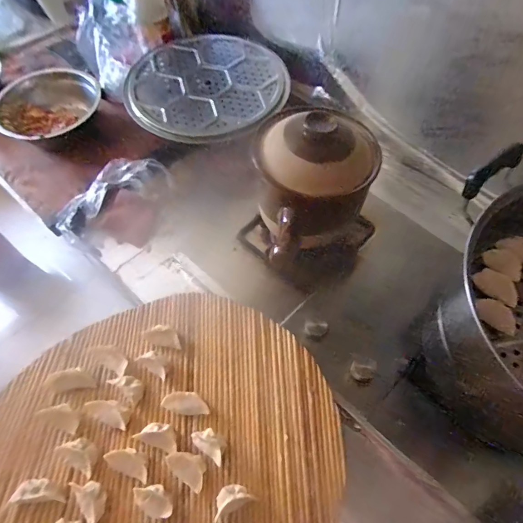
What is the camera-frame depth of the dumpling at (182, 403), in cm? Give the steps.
Edge pixels: (160, 406), (208, 406)
Actual size across the view: about 7.1 cm
Apparent size = 208 - 160 = 48 px
Focal length: about 350 px
Distance from the camera = focal length * actual size / apparent size = 350 * 7.1 / 48 = 51.8 cm
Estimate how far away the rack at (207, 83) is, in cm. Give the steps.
Edge pixels: (124, 105), (287, 70)
Actual size across the view: about 35.0 cm
Apparent size = sqrt((287 - 124)^2 + (105 - 70)^2) = 167 px
Distance from the camera = focal length * actual size / apparent size = 350 * 35.0 / 167 = 73.4 cm
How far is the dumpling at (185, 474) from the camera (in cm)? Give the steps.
Edge pixels: (195, 454), (195, 494)
Actual size across the view: about 5.5 cm
Apparent size = 494 - 454 = 40 px
Distance from the camera = focal length * actual size / apparent size = 350 * 5.5 / 40 = 48.1 cm
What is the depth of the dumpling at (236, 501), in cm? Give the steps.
Edge pixels: (213, 522), (255, 497)
Actual size across the view: about 6.5 cm
Apparent size = sqrt((255 - 213)^2 + (522 - 497)^2) = 49 px
Distance from the camera = focal length * actual size / apparent size = 350 * 6.5 / 49 = 46.4 cm
